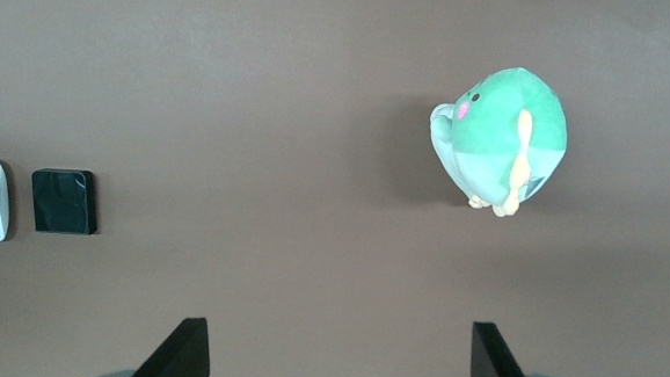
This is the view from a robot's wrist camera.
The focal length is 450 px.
The phone at (x=64, y=203): how wide in mm? Reply in plain English.
=> 77 millimeters wide.
